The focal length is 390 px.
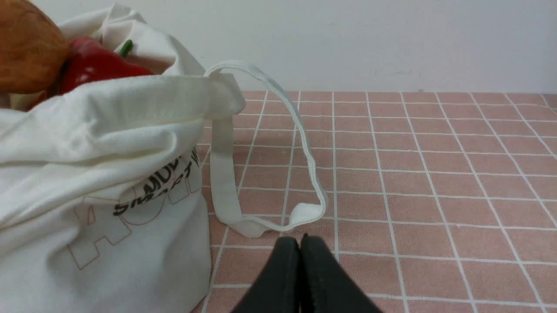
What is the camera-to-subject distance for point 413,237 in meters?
0.341

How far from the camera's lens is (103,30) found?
0.303 metres

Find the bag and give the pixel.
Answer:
(100,173)

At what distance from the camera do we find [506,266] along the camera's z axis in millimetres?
316

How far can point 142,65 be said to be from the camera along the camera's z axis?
0.304 meters

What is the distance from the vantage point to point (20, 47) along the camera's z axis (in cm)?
22.6

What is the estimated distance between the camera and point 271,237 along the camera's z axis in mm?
341

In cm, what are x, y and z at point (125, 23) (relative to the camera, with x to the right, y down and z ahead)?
(-11.7, -10.5, 30.4)

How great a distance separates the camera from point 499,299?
85 millimetres

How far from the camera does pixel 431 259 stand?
0.102 m
